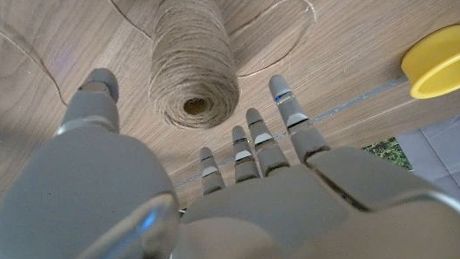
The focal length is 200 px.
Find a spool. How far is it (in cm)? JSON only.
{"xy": [192, 81], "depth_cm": 12.9}
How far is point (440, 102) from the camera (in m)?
0.386
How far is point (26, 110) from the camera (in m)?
0.289
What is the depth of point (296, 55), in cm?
25.4
